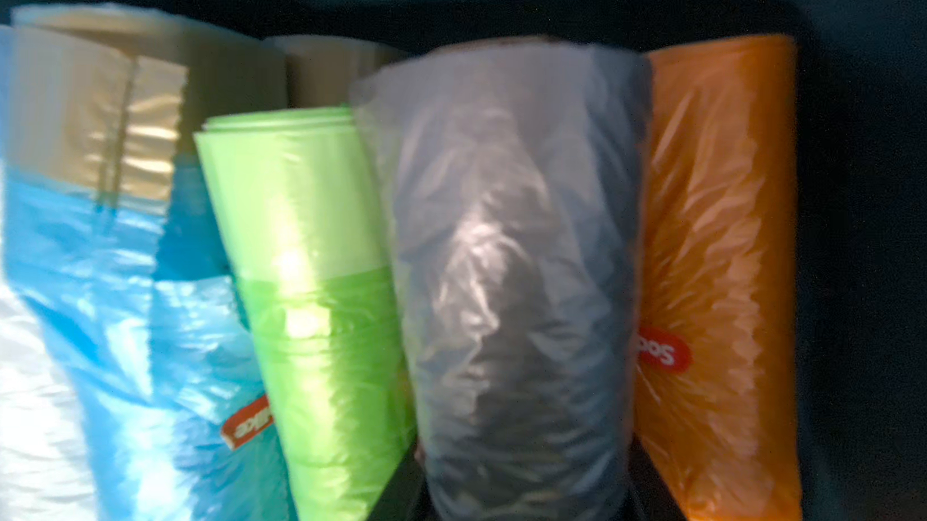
If I poke the left side of the orange roll located at (x=717, y=421), as seen in the image, does it move closer to the green roll located at (x=286, y=166)? -> no
If the gripper drifted off the green roll located at (x=286, y=166) and ended up over the orange roll located at (x=717, y=421), which way did it drift, right or left? -> right
